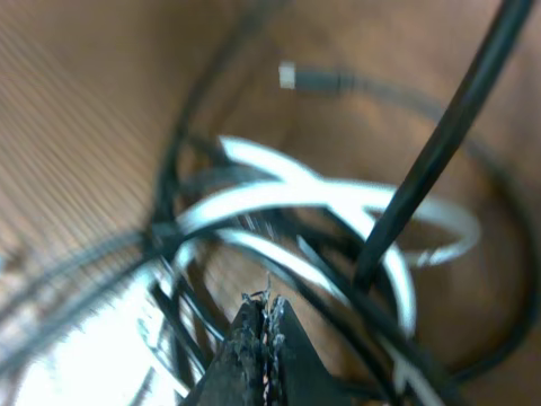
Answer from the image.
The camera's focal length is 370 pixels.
Depth comparison of the point at (11,40) and the point at (419,287): the farther is the point at (11,40).
The point at (442,108) lies at a distance from the point at (11,40) of about 22 cm.
The point at (147,205) appears at a camera distance of 16 cm.
Taking depth into account, the point at (104,324) and the point at (293,212) are 9 cm apart.
The estimated distance from the point at (419,287) to the point at (267,212) is 7 cm.
